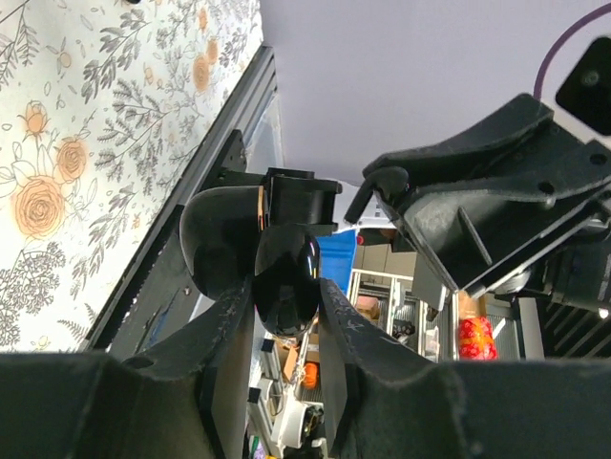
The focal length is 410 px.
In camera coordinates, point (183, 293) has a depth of 0.469 m.
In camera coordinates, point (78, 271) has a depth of 0.298 m.
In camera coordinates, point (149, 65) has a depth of 0.355 m.
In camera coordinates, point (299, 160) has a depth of 0.872 m.
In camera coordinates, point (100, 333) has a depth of 0.334 m.
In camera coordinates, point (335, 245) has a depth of 0.942 m.
